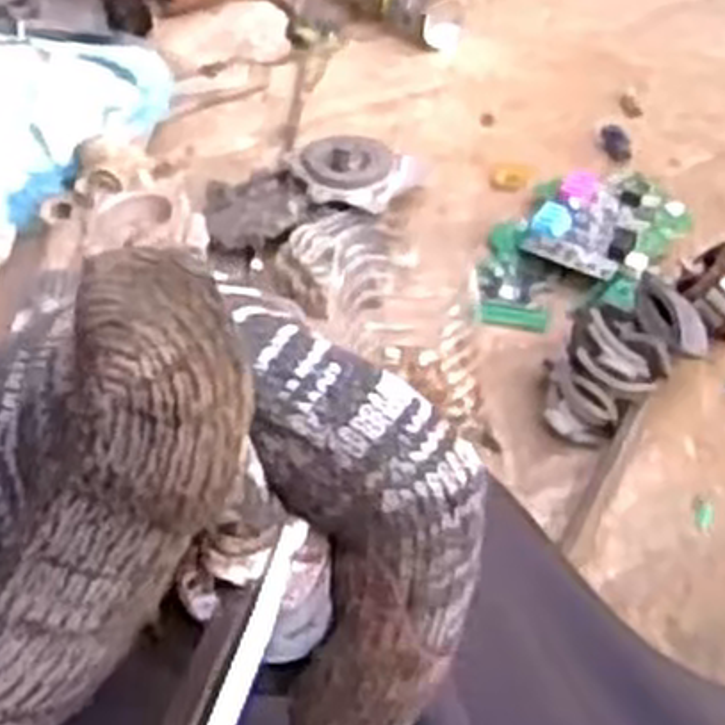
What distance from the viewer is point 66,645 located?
18.9 centimetres

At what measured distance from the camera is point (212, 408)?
0.159 meters

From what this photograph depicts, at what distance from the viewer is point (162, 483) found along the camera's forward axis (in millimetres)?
164

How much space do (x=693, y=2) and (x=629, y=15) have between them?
2.59 inches

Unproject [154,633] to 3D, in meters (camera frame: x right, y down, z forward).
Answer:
(-0.033, 0.042, 0.228)

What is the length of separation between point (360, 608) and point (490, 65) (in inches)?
44.72

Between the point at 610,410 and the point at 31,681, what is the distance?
2.507ft

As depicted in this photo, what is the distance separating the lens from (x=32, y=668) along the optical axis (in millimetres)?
190

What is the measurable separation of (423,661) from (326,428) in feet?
0.121

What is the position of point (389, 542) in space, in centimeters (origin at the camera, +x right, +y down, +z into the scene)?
(0.4, 2.5, 19.7)

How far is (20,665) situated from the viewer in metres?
0.189

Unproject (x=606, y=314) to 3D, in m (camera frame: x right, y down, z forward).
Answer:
(0.167, -0.033, 0.946)

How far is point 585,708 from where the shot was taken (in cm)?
41.9

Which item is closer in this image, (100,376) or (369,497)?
(100,376)

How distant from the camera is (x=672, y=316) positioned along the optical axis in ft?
3.106

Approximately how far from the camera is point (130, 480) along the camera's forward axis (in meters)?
0.164

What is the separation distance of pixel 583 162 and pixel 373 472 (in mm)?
996

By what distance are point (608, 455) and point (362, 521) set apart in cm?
75.0

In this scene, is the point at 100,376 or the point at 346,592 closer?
the point at 100,376

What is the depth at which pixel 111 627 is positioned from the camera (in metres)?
0.189
